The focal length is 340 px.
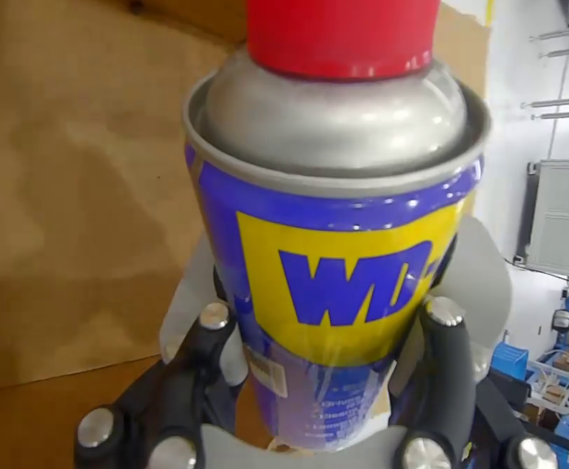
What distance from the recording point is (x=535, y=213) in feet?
9.023

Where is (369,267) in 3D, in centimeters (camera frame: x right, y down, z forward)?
(1.6, 0.6, 6.4)

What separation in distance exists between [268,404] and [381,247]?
0.083 metres

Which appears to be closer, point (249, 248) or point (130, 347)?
point (249, 248)

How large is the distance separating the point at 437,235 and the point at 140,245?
266mm

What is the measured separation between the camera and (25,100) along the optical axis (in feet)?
0.748

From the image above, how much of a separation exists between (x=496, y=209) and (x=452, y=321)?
9.157 feet

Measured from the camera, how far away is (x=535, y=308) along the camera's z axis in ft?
11.467

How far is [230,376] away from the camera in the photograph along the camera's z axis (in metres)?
0.092

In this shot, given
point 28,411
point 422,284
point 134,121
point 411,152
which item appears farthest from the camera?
point 134,121

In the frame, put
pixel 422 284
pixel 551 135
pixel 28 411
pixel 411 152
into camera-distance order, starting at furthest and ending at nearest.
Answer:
pixel 551 135 → pixel 28 411 → pixel 422 284 → pixel 411 152

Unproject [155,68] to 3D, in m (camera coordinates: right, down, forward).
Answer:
(-0.103, -0.132, 0.270)

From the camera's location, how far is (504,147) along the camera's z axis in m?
2.324

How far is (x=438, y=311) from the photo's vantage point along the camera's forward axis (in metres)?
0.081

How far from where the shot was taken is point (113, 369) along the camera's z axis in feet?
0.933

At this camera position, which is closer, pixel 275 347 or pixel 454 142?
pixel 454 142

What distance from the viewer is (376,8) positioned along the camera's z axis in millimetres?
47

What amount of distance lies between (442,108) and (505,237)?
10.164 feet

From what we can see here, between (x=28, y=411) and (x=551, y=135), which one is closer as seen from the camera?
(x=28, y=411)

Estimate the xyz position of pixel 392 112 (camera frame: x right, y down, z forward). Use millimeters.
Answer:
(18, -21, 54)

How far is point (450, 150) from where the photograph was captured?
0.194ft

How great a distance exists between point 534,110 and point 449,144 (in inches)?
135.14

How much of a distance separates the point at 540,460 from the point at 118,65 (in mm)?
314
